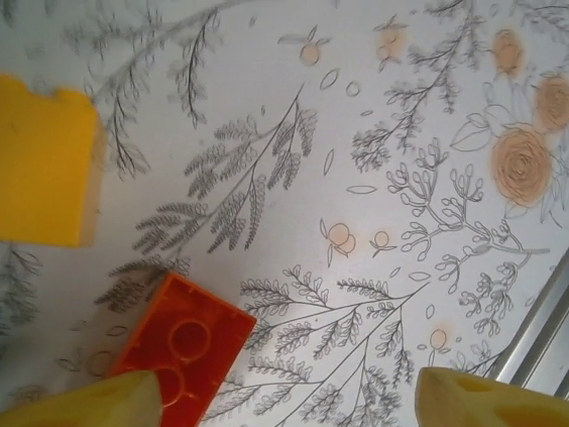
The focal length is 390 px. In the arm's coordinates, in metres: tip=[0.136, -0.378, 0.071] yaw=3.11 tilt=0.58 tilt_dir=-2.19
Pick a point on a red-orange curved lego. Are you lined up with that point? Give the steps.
Red-orange curved lego: pixel (173, 343)
Where the gripper would land: (245, 348)
Error right in the picture ≈ -0.024 m
Error up in the picture ≈ 0.004 m
Picture right, in the arm's axes = (cos(yaw), sin(yaw)) = (cos(3.11), sin(3.11)) = (-1.000, 0.032)
Picture up, in the arm's axes = (-sin(yaw), cos(yaw)) = (-0.032, -1.000)
Move = error right × picture right + error up × picture up = -0.024 × (-1.000, 0.032) + 0.004 × (-0.032, -1.000) = (0.024, -0.005) m
Goal = tip + move = (0.136, -0.378) + (0.024, -0.005) = (0.160, -0.383) m
Length of the move = √(0.024² + (-0.005)²) = 0.025 m
Lined up (within 0.02 m)? 0.025 ≥ 0.02, so no
